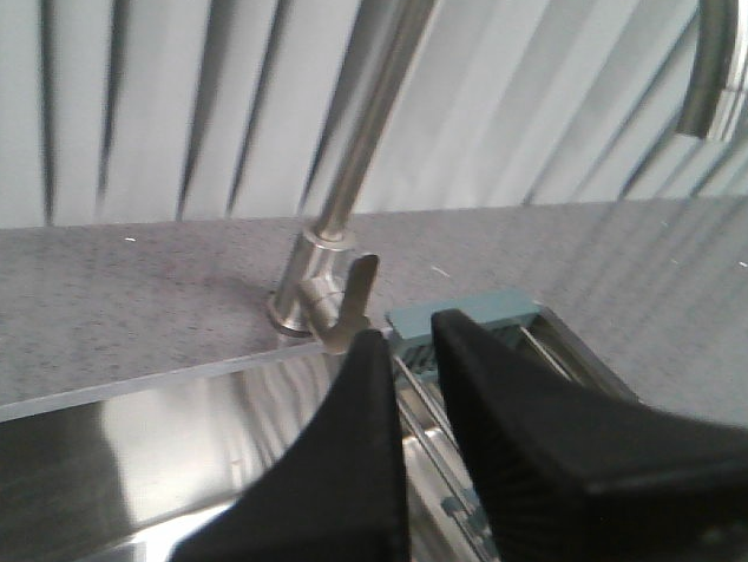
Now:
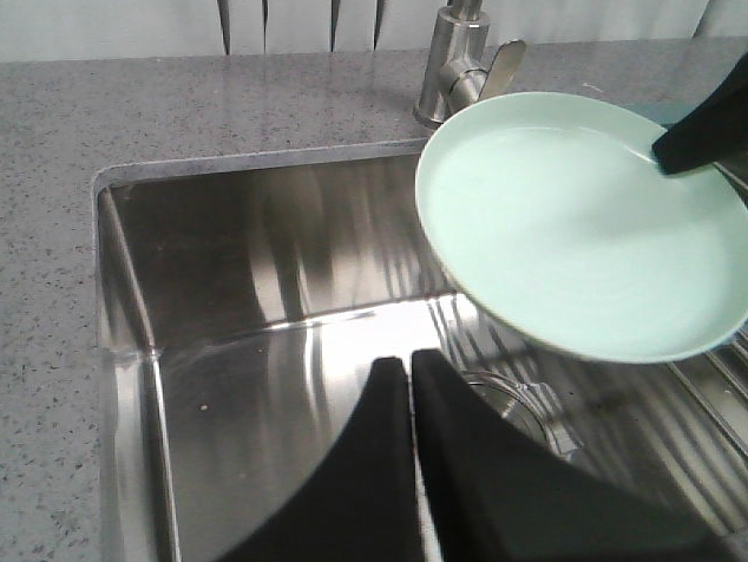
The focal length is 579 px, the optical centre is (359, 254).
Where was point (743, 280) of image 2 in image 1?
out of view
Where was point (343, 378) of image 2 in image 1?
out of view
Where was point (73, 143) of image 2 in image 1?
out of view
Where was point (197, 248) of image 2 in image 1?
out of view
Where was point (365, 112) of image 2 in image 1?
[212, 315]
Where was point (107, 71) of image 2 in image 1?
out of view
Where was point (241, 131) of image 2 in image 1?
[55, 354]
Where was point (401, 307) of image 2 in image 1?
hidden
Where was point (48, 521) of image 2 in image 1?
out of view
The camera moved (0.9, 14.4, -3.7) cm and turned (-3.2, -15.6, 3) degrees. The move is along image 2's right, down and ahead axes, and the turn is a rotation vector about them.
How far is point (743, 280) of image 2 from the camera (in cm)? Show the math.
Match in image 1: out of view, so can't triangulate
Estimated depth ≈ 30.2 cm
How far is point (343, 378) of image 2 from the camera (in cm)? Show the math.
Match in image 1: out of view, so can't triangulate
Estimated depth ≈ 50.0 cm
